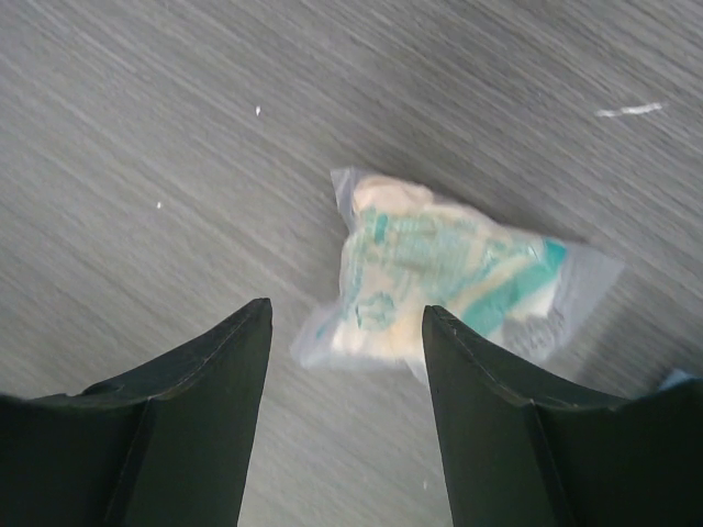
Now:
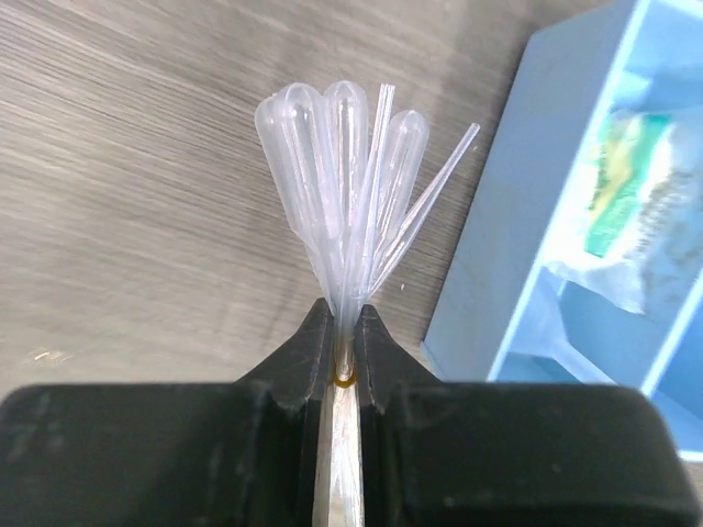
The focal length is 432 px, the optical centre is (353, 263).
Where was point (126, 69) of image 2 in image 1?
[291, 293]
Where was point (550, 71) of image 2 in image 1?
hidden
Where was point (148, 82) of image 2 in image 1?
[304, 306]
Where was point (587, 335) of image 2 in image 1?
out of view
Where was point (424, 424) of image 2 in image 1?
on the gripper
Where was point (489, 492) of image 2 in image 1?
on the gripper
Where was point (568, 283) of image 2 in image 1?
out of view
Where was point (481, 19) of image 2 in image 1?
[623, 325]
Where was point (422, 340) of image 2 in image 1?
out of view
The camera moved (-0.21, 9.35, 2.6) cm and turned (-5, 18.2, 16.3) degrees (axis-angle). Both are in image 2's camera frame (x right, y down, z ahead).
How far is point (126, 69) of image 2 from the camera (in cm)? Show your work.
In image 1: (291, 293)
Lens distortion: small
Corrected for the turn = (291, 293) rotated by (5, -18.2, -16.3) degrees = (148, 295)
Shift in y = 295 - 69 = 226 px
Pixels from centre = 295 - 263 = 32 px
Depth = (focal length × move down - pixels from centre × move ahead) / shift = (432 × 9.35 - 32 × 2.6) / 226 = (4039.2 - 83.2) / 226 = 3956 / 226 = 17.5 cm
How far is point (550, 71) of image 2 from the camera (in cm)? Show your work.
In image 1: hidden, so can't triangulate
Depth by eye ≈ 17.2 cm
